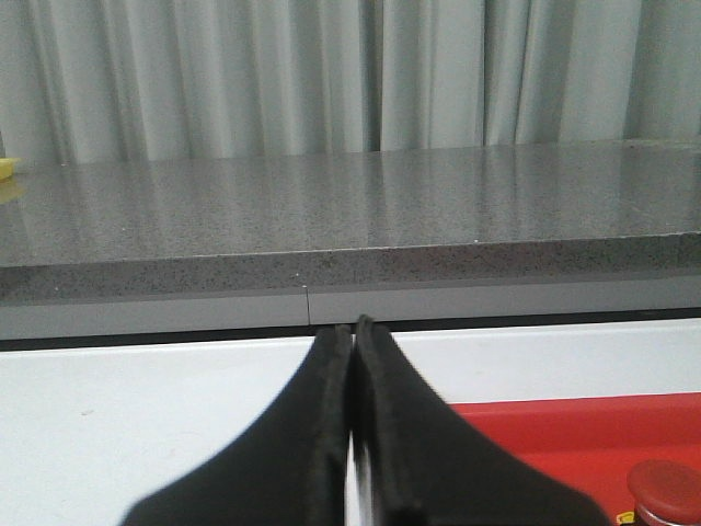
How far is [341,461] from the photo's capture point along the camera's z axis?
0.260ft

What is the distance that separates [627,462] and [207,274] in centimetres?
40.1

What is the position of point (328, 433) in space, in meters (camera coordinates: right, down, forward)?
(-0.003, 0.028, 0.078)

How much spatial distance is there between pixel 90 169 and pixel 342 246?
781 millimetres

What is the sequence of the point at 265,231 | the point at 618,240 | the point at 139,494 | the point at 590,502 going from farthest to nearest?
the point at 265,231 > the point at 618,240 > the point at 139,494 > the point at 590,502

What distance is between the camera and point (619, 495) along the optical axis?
34.5cm

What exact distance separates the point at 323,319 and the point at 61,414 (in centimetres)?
25.5

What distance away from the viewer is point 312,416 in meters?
0.08

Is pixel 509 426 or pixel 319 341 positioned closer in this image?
pixel 319 341

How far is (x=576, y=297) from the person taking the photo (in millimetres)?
565

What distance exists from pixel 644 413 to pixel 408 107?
0.85m

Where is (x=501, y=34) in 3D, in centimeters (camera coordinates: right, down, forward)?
(29.7, -40.5, 107.2)

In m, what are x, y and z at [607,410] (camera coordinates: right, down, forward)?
(0.182, 0.122, 0.386)

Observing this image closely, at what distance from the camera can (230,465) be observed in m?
0.07

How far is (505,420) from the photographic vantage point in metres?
0.39

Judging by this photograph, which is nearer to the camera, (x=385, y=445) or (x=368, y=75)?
(x=385, y=445)

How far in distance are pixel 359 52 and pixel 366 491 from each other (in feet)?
3.48

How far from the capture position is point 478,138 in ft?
3.72

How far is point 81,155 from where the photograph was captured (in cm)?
111.1

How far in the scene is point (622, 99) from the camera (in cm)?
111.9

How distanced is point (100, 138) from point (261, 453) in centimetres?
119.1

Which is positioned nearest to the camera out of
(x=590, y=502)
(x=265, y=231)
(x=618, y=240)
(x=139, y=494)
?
(x=590, y=502)

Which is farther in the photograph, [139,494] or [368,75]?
[368,75]
